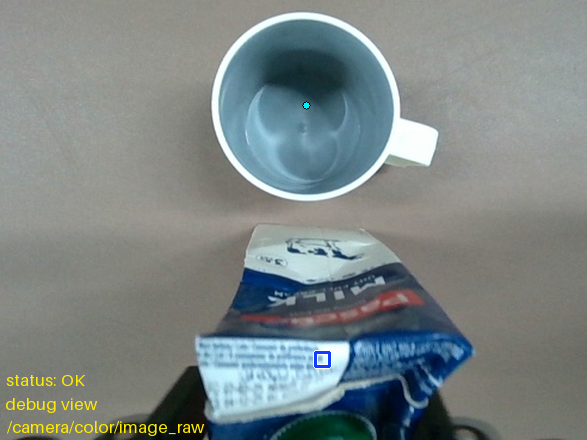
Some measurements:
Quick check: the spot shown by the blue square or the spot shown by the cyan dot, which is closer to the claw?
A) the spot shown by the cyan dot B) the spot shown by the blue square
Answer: B
